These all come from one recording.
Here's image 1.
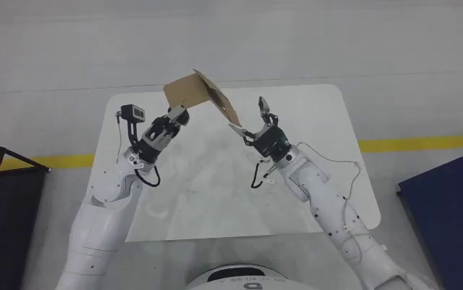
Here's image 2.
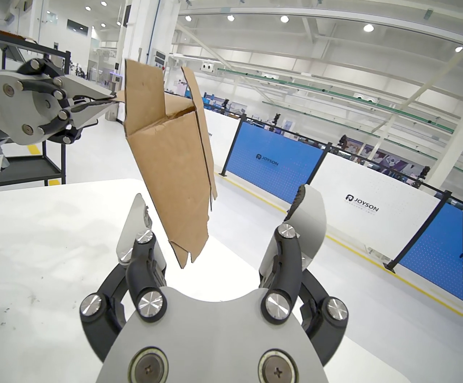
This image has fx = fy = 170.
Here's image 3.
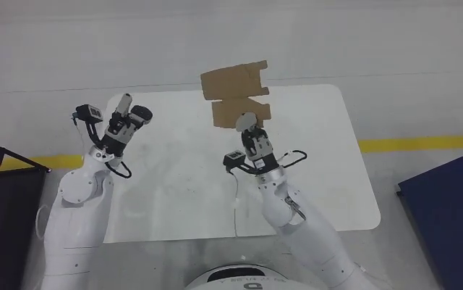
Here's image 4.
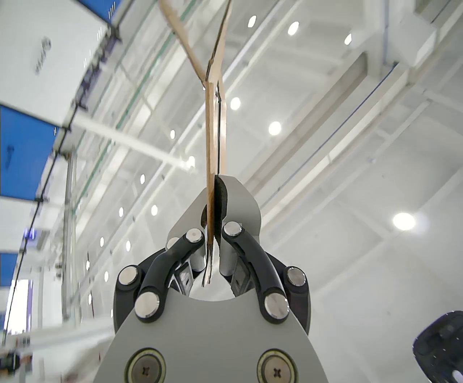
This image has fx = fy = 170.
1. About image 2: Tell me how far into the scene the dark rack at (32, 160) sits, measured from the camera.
3.8 ft
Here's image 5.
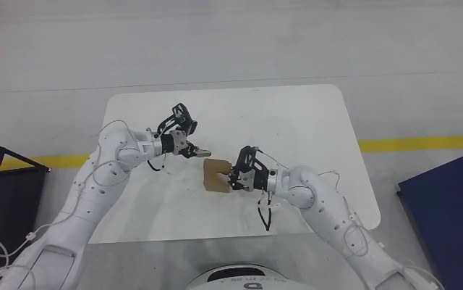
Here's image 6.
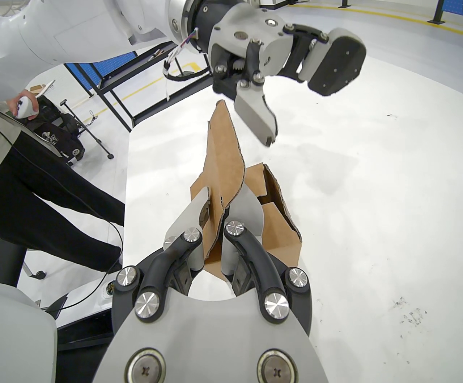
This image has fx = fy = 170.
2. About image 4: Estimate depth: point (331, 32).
8.9 ft
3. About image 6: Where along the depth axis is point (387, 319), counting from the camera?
0.4 ft
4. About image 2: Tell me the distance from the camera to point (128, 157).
8.5 ft
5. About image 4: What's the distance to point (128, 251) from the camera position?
18.1 ft
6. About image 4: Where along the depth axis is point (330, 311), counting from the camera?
7.8 ft
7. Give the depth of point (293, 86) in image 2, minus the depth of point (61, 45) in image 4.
7.9 ft
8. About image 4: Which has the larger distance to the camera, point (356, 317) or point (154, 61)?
point (154, 61)
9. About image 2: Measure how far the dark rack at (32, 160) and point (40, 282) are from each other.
4.4 ft
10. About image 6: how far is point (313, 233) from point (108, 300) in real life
2.2 ft
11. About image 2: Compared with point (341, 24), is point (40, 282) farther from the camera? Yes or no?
no
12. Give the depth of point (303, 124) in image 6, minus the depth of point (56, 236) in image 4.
-18.1 ft
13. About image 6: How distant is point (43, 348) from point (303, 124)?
1.7 ft
